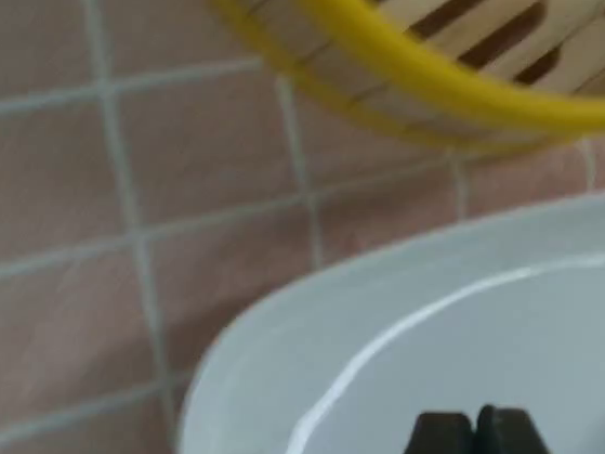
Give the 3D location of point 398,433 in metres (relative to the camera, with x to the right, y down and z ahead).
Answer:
(0.028, 0.061, 0.288)

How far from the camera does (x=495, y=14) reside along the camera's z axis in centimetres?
28.1

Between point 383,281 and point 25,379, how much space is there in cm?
9.8

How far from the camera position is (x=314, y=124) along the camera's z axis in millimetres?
293

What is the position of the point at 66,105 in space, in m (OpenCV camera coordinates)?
(-0.062, -0.033, 0.274)

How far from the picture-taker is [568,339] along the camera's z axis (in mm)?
306

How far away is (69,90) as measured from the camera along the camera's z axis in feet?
0.899

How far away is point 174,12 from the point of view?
283 mm

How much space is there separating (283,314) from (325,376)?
2.7 cm

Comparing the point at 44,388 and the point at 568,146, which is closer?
the point at 44,388

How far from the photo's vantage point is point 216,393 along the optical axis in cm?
25.8

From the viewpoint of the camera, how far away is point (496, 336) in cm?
29.8

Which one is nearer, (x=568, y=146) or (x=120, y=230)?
(x=120, y=230)

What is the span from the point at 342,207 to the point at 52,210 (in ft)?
0.265

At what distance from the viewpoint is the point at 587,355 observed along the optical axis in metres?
0.308

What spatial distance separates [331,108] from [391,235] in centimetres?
4.2

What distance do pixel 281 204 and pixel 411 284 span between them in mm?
45

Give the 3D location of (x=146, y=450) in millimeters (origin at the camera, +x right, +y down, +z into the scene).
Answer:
(-42, 61, 276)

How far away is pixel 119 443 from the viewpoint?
274 mm

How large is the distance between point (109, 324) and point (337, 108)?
0.089 metres
